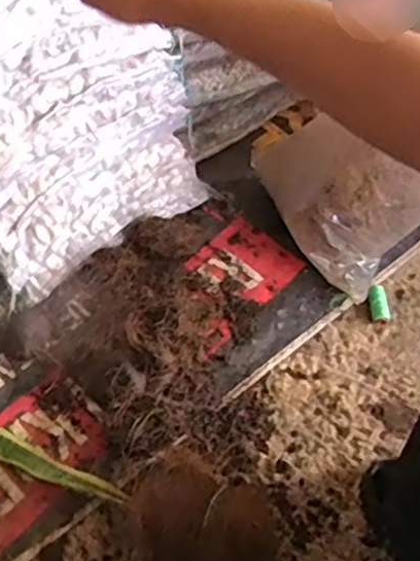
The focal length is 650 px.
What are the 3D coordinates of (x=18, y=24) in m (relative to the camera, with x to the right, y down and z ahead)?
(-0.206, -0.275, 0.670)

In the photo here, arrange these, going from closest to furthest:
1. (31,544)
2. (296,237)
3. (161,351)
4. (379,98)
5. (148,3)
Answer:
(379,98) → (148,3) → (31,544) → (161,351) → (296,237)

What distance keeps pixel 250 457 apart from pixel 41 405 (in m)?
0.26

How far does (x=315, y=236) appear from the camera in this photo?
2.882ft

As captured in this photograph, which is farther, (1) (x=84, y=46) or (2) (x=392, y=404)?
(2) (x=392, y=404)

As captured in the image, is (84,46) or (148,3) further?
(84,46)

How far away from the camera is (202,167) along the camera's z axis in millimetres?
1033

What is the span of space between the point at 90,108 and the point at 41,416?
384 millimetres

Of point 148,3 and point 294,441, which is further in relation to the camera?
point 294,441

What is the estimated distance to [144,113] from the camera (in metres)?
0.84

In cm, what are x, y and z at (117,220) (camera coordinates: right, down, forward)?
(-13.0, -8.4, 90.9)

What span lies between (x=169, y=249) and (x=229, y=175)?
17.8 cm

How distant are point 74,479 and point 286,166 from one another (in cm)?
48.2

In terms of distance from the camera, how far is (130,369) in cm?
79.1

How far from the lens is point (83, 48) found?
0.74 meters

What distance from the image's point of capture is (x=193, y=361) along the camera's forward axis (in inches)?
33.30

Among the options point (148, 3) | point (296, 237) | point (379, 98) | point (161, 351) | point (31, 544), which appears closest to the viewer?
point (379, 98)

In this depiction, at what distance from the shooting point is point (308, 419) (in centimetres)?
83.8

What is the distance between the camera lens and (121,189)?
0.89m

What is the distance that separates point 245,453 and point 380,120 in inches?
20.93

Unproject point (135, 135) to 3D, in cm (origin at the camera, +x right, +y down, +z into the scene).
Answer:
(-9.9, -19.3, 85.0)

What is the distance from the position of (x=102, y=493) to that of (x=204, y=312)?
0.877 ft

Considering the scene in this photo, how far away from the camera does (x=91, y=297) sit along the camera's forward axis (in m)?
0.90
